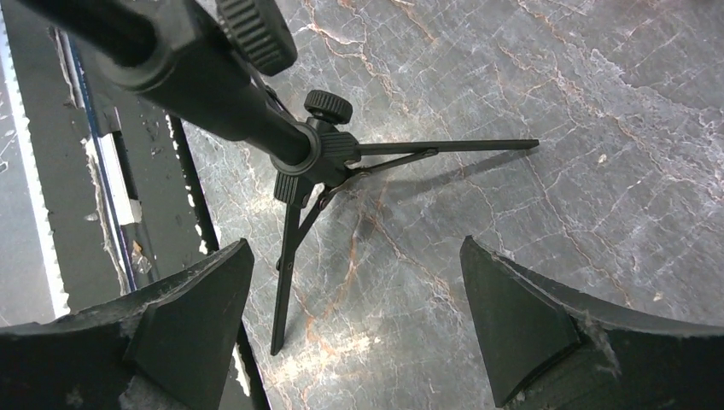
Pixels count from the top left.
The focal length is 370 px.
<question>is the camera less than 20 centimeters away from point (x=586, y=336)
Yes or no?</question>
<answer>yes</answer>
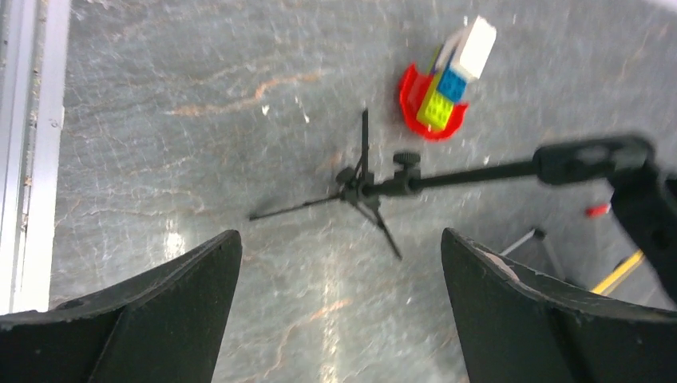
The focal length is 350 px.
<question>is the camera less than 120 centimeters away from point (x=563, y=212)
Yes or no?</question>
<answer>yes</answer>
